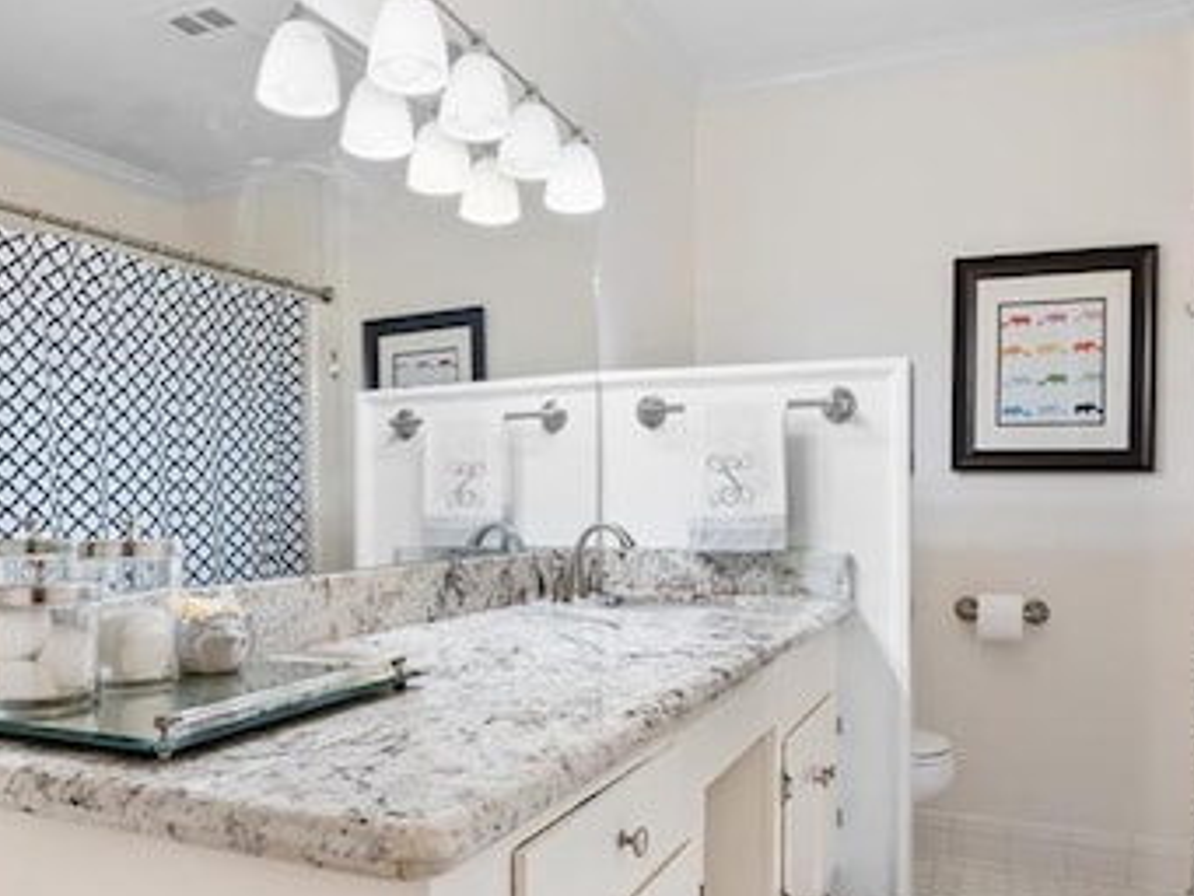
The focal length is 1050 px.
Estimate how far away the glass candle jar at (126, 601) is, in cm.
115.1
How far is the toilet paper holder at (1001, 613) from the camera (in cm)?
291.5
